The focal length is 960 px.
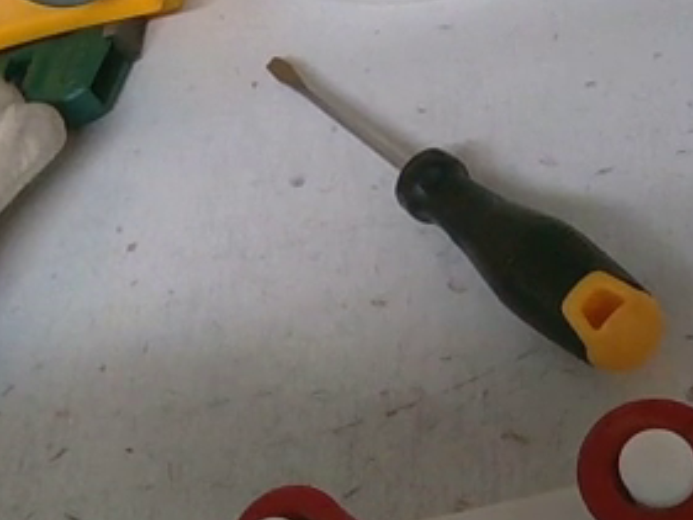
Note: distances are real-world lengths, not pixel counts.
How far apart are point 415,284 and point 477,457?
0.202 feet

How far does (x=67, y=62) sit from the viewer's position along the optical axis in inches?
15.90

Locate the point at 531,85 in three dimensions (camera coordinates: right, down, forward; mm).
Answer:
(63, -60, 329)

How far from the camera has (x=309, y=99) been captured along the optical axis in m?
0.36

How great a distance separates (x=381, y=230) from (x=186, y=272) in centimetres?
7.5

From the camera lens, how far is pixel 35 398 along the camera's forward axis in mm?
344

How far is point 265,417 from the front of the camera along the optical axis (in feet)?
0.99

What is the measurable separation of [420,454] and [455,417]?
1.5 centimetres

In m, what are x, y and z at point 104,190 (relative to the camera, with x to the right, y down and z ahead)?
(-0.098, -0.028, 0.386)

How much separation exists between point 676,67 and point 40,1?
0.775ft

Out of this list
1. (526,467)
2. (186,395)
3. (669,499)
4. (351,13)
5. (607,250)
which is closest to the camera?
(669,499)

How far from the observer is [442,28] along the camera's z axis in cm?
35.8

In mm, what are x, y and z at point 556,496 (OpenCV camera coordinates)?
(55, 62, 255)

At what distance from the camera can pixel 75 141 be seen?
0.41 meters

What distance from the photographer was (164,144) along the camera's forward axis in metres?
0.39

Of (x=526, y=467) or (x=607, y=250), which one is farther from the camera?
(x=607, y=250)

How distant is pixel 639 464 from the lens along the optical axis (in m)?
0.18

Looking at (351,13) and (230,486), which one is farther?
(351,13)

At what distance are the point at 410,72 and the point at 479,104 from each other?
1.33 inches

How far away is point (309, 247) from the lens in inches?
13.00

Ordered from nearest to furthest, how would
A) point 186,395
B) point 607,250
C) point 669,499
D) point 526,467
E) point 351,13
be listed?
point 669,499, point 526,467, point 607,250, point 186,395, point 351,13

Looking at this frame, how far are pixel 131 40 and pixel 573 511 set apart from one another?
27.5cm
